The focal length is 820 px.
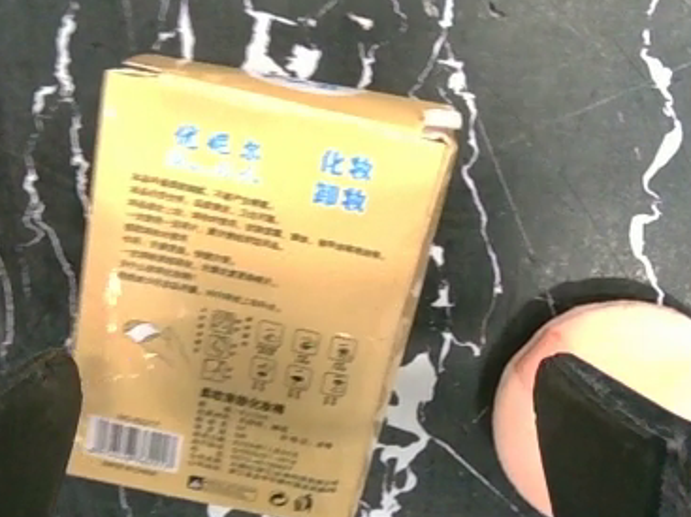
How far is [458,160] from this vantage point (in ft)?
0.612

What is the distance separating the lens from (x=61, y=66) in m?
0.185

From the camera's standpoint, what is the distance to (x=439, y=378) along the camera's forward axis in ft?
0.664

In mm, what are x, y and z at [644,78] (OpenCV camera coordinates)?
(65, -39, 179)

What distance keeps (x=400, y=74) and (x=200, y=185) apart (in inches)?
2.23

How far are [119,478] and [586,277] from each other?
115mm

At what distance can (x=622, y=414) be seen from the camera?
0.108 meters

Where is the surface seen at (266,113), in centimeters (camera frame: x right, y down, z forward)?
(-1.4, -2.6, 14.7)

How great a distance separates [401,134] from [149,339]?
63mm

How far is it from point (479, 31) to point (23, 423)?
0.121 m

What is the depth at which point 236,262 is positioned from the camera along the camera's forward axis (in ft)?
0.508

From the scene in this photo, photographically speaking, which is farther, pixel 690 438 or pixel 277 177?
pixel 277 177

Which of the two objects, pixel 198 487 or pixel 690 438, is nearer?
pixel 690 438

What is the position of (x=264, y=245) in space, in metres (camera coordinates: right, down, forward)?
(-0.015, -0.002, 0.154)

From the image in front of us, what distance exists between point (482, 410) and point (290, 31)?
0.103 metres

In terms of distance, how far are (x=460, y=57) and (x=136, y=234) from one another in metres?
0.080

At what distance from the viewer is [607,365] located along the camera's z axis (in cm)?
18.5

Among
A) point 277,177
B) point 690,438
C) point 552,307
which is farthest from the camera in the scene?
point 552,307

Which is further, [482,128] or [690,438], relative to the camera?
[482,128]

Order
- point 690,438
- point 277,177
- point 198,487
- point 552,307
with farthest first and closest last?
point 552,307
point 198,487
point 277,177
point 690,438

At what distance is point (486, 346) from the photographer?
0.199 m

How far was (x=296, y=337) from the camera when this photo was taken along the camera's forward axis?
0.159m

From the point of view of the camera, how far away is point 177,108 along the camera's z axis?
14.6 cm
